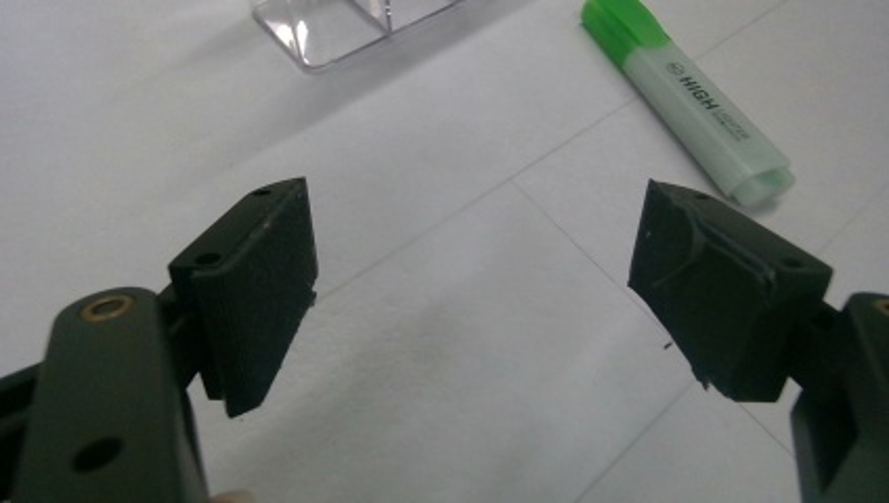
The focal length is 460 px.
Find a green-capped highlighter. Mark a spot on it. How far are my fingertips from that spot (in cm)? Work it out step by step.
Where the fingertips would meet: at (464, 232), depth ≈ 10.8 cm
Green-capped highlighter: at (743, 160), depth ≈ 16.5 cm
Ahead = object depth − fingertip depth = 16.5 − 10.8 = 5.7 cm
Right of the fingertips ≈ 10.4 cm
Down from the fingertips ≈ -2.9 cm
Straight-line distance = √(ahead² + right² + down²) = √(5.7² + 10.4² + (-2.9)²) = 12.2 cm
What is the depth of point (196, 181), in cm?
16.9
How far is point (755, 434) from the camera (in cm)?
13.3
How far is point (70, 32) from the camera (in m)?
0.206
